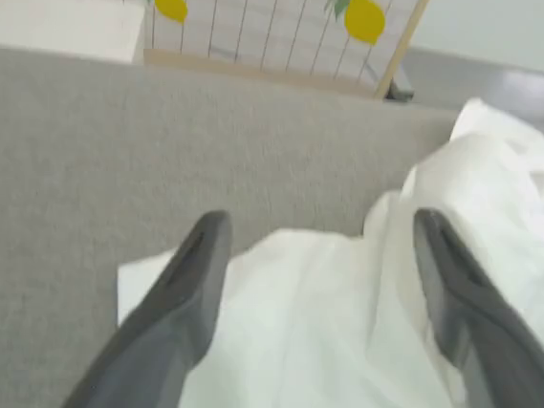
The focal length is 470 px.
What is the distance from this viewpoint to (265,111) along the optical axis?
333 millimetres

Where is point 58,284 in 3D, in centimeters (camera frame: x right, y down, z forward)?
(-9.3, 3.5, 21.0)

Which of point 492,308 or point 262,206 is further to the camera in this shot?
point 262,206

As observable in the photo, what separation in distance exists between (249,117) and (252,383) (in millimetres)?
185

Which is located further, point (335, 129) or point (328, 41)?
point (328, 41)

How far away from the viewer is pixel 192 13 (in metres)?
0.806

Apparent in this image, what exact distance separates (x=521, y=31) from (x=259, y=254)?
112.9cm

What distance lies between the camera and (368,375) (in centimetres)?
21.3

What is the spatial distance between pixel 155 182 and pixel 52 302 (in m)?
0.084

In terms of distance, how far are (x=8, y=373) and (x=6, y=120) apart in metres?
0.151

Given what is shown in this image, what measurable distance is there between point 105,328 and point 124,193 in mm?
77

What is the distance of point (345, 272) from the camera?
0.813 feet

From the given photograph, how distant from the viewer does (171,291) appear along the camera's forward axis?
0.089 metres

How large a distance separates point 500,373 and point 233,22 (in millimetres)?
836

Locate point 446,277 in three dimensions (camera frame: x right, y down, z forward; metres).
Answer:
(0.034, 0.014, 0.090)

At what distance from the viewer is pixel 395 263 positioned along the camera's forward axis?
0.803 feet

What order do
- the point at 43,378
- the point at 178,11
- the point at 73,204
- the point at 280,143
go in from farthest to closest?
the point at 178,11 → the point at 280,143 → the point at 73,204 → the point at 43,378

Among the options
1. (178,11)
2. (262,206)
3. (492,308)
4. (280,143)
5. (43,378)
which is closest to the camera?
(492,308)

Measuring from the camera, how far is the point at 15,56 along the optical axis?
0.320 meters

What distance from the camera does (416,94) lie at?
105.3 cm

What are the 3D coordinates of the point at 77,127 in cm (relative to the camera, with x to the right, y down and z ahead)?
(-11.4, -4.6, 28.1)

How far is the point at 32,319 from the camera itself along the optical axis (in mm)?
199

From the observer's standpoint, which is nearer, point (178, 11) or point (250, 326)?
point (250, 326)
